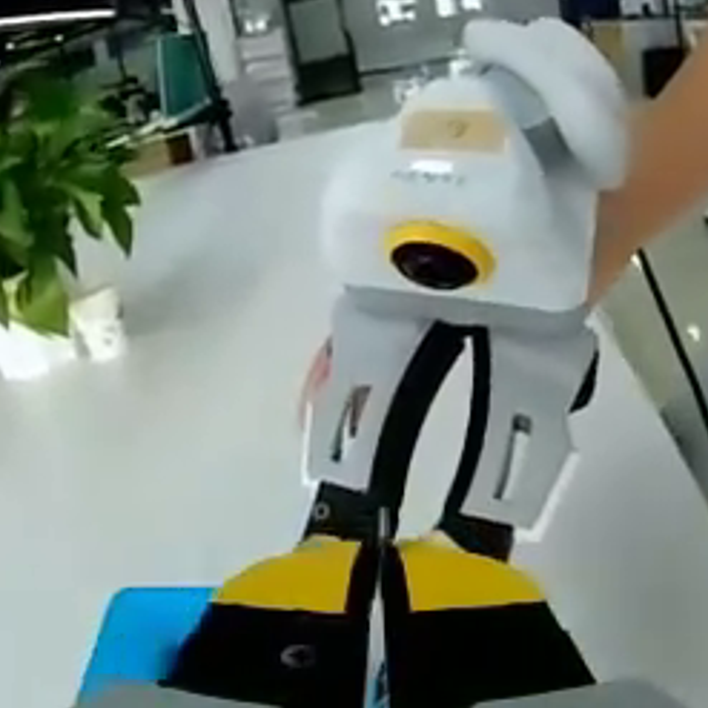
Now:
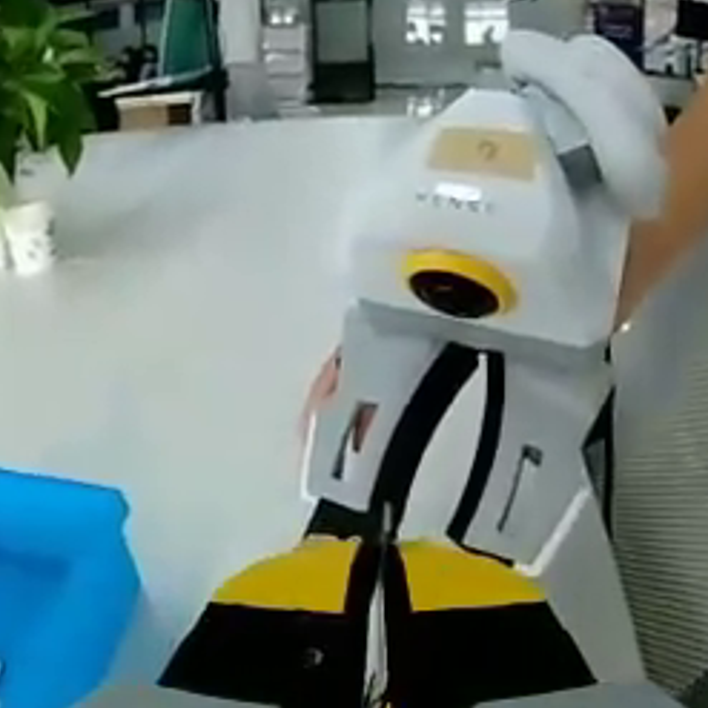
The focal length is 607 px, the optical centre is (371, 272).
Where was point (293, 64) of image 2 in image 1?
[276, 69]
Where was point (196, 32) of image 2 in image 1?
[191, 70]
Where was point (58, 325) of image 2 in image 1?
[162, 411]
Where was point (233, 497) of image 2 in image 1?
hidden
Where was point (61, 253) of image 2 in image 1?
[131, 333]
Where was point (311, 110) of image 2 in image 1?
[305, 115]
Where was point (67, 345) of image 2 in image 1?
[180, 432]
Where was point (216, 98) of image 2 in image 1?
[221, 129]
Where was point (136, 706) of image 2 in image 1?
on the gripper
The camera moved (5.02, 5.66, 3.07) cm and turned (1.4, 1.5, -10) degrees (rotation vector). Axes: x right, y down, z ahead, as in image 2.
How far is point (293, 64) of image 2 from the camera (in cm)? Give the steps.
In image 1: (276, 69)
Lens distortion: too large to triangulate
Estimated depth ≈ 514.5 cm
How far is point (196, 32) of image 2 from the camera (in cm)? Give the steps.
In image 1: (191, 70)
Lens distortion: too large to triangulate
Estimated depth ≈ 171.0 cm
